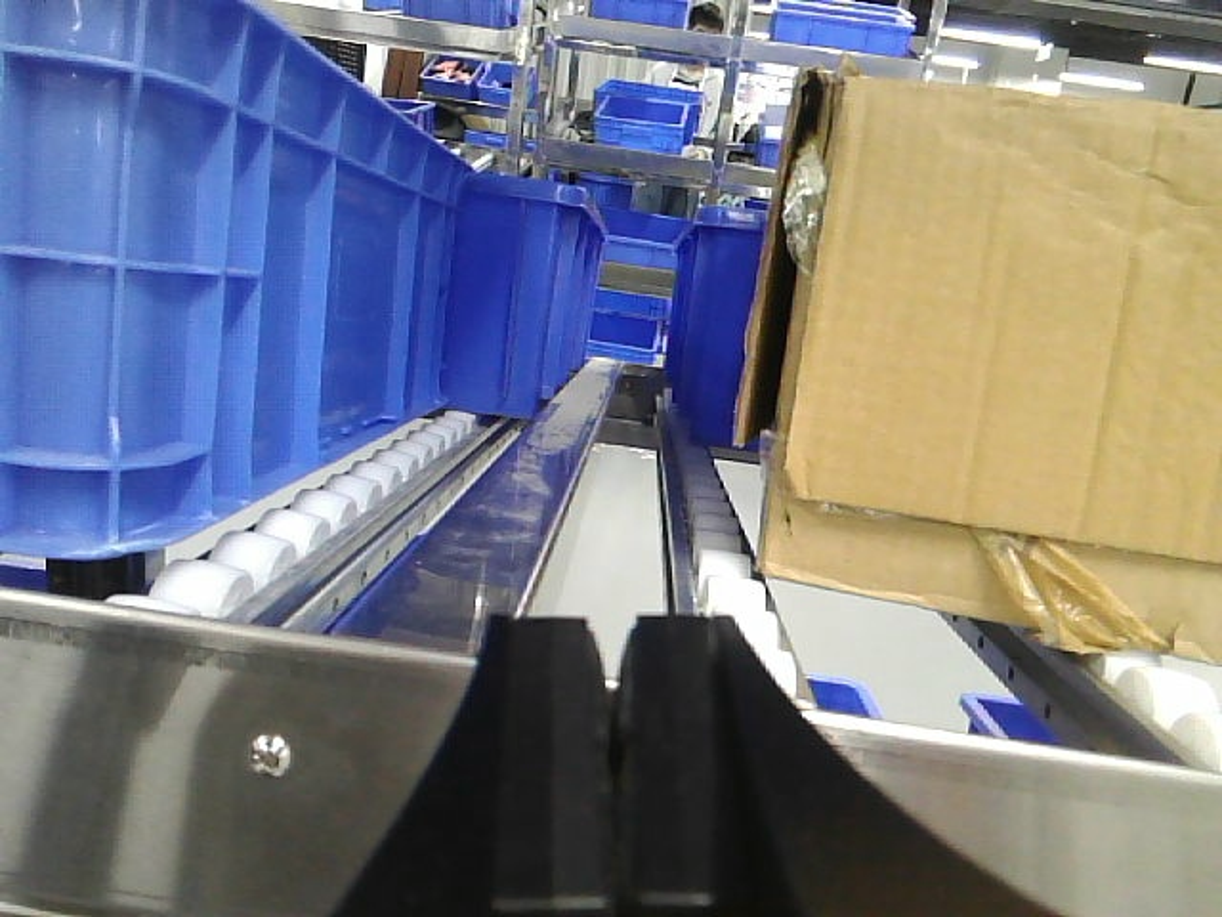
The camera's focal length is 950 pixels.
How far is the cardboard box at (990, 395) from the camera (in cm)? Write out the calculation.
Physical size: about 19.2 cm
Edge pixels: (972, 617), (1015, 92)
Size in pixels = sqrt((1015 - 972)^2 + (617 - 92)^2) = 527 px
Depth = focal length * physical size / size in pixels = 950 * 19.2 / 527 = 34.6 cm
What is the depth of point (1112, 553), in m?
0.355
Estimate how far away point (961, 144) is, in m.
0.342
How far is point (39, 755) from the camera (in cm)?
21.6
